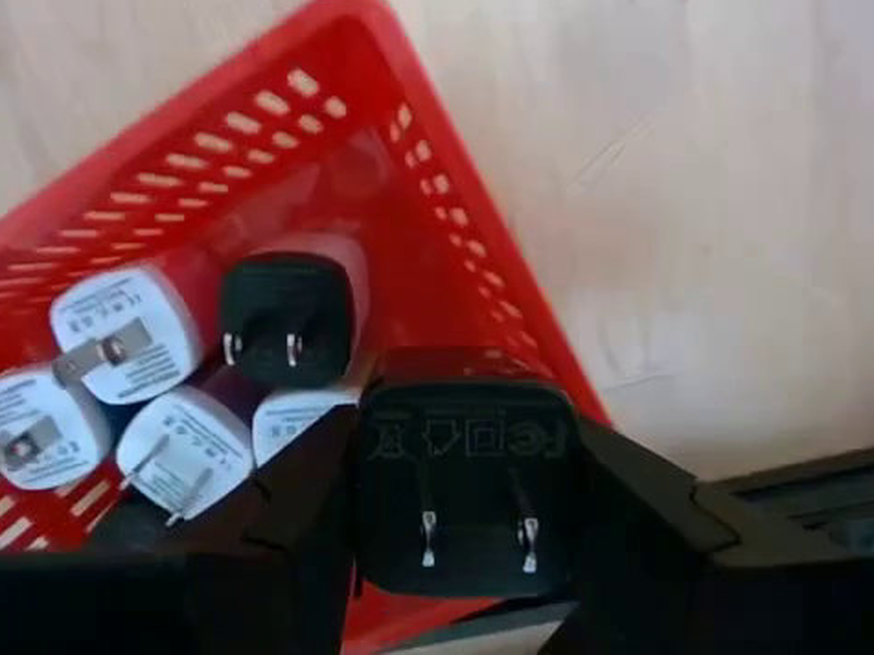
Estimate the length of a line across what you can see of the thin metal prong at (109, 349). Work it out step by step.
Physical span ≈ 2.2 cm
Edges: (56, 373), (147, 333)
Span in pixels = √((147 − 56)² + (373 − 333)²) = 99 px
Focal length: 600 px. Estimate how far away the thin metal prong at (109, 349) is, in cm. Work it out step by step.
Distance = focal length × physical span ÷ span in pixels = 600 × 2.2 ÷ 99 = 13.3 cm
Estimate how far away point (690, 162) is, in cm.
14.7
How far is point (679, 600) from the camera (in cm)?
6.2
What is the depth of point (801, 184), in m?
0.147
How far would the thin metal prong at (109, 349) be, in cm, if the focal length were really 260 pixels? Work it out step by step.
Distance = focal length × physical span ÷ span in pixels = 260 × 2.2 ÷ 99 = 5.8 cm
